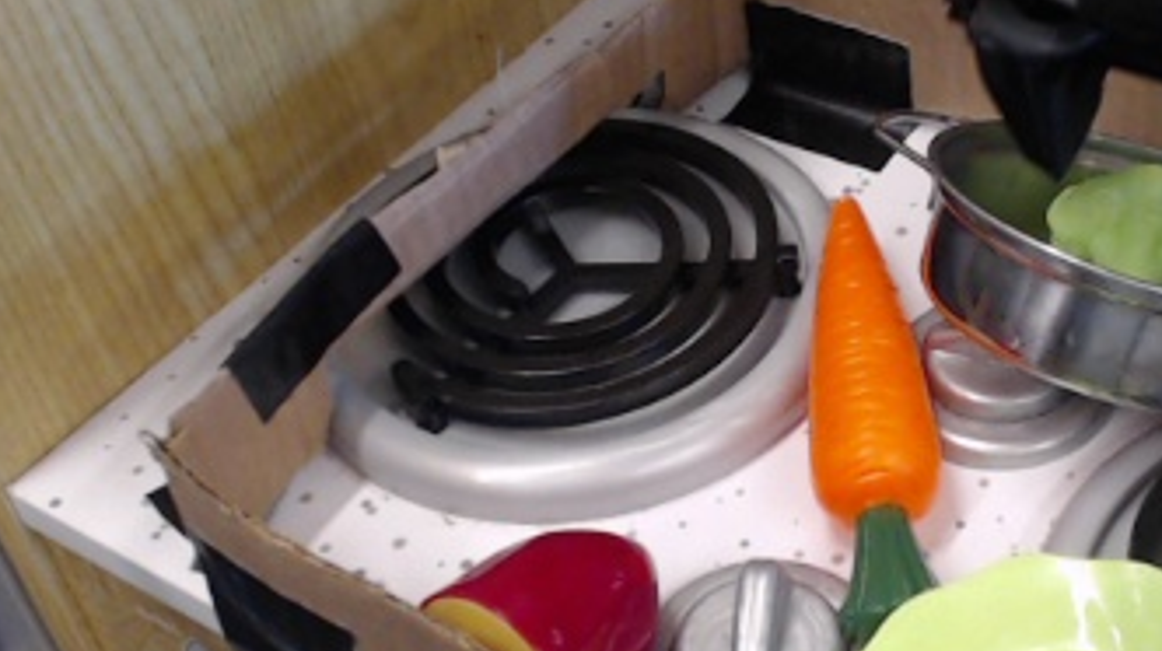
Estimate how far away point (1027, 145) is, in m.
0.47
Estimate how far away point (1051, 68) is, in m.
0.46
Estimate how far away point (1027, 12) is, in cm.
44.5
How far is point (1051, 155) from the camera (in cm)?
47.5
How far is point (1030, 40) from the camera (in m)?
0.44
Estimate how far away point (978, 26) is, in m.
0.44
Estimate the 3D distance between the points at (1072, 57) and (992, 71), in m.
0.02
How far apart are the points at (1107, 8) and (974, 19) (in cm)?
3.7
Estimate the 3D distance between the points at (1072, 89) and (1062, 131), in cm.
1.0
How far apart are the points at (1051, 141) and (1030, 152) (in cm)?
0.7
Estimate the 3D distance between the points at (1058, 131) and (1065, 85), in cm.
1.1
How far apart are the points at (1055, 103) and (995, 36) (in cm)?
3.0
